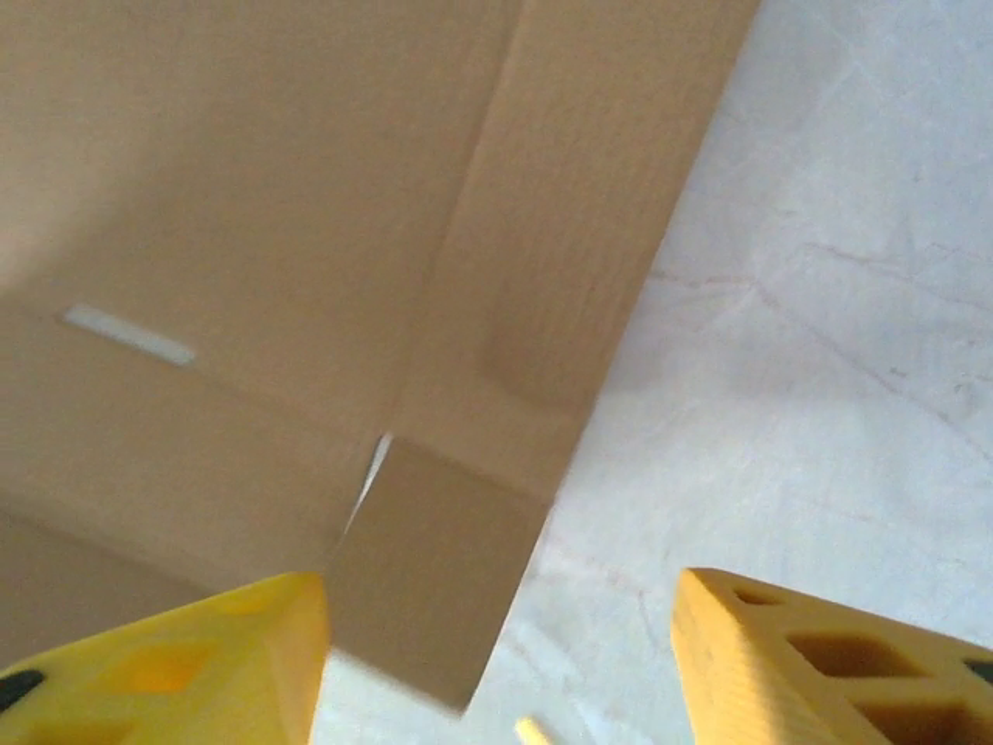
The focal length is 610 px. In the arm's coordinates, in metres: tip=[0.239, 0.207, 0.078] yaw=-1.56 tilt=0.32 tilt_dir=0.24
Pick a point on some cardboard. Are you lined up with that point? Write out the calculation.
Cardboard: pixel (388, 216)
Going straight down, the gripper lands at: (518, 469)
Error right in the image ≈ -0.031 m
Error up in the image ≈ 0.065 m
Image right, in the arm's axes = (cos(yaw), sin(yaw)) = (cos(-1.56), sin(-1.56)) = (0.011, -1.000)
Image up, in the arm's axes = (-sin(yaw), cos(yaw)) = (1.000, 0.011)
Move = error right · image right + error up · image up = -0.031 · (0.011, -1.000) + 0.065 · (1.000, 0.011) = (0.065, 0.032) m
Goal = tip + move = (0.239, 0.207) + (0.065, 0.032) = (0.304, 0.239) m
Length of the move = √(0.065² + 0.032²) = 0.072 m
Lined up (within 0.02 m)? 0.072 ≥ 0.02, so no
